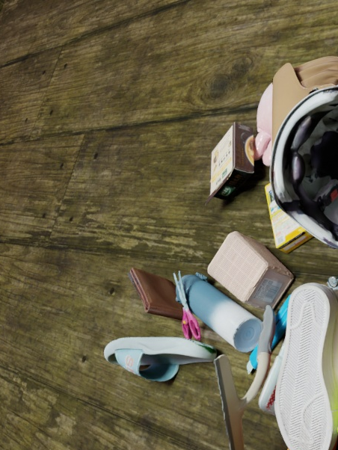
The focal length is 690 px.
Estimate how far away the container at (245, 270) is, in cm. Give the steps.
Edges: (217, 249), (283, 294)
Physical size parallel to the image plane ≈ 13.5 cm
Size in pixels = √((283 - 217)² + (294 - 249)²) = 80 px
Depth = focal length · physical size / size in pixels = 690 · 13.5 / 80 = 116.4 cm
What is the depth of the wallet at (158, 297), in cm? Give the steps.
Edges: (130, 269), (181, 317)
Physical size parallel to the image plane ≈ 13.6 cm
Size in pixels = √((181 - 130)² + (317 - 269)²) = 70 px
Depth = focal length · physical size / size in pixels = 690 · 13.6 / 70 = 134.1 cm
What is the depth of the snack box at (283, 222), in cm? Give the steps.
Edges: (264, 185), (308, 240)
Physical size parallel to the image plane ≈ 12.1 cm
Size in pixels = √((308 - 264)² + (240 - 185)²) = 70 px
Depth = focal length · physical size / size in pixels = 690 · 12.1 / 70 = 119.3 cm
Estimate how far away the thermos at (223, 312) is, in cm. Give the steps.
Edges: (175, 276), (257, 342)
Physical size parallel to the image plane ≈ 18.7 cm
Size in pixels = √((257 - 175)² + (342 - 276)²) = 105 px
Depth = focal length · physical size / size in pixels = 690 · 18.7 / 105 = 122.9 cm
